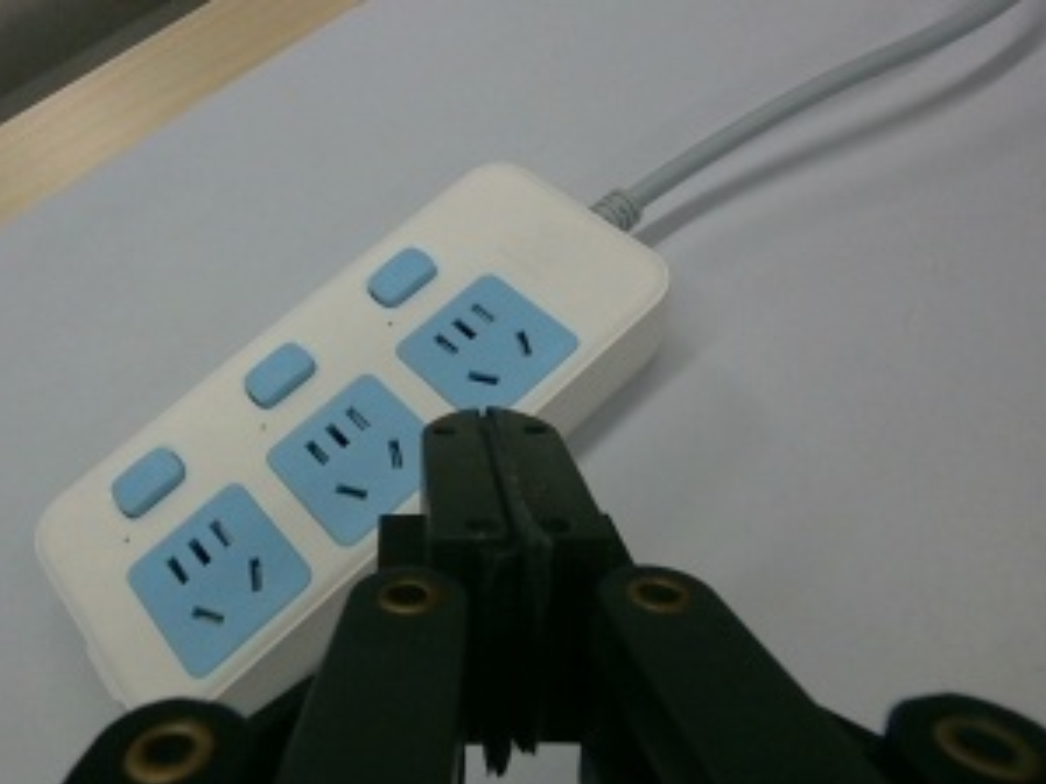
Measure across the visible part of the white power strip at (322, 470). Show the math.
Physical span ≈ 16.6 cm
Endpoints: (94, 657), (614, 232)
Apparent span = √((614 - 94)² + (657 - 232)²) = 672 px
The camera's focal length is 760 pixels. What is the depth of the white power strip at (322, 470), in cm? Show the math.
Depth = focal length × physical span / apparent span = 760 × 16.6 / 672 = 18.8 cm
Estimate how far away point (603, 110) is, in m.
0.270
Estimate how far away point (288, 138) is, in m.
0.291
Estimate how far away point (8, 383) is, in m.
0.255
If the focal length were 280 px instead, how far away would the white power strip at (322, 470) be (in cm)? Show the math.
Depth = focal length × physical span / apparent span = 280 × 16.6 / 672 = 6.9 cm
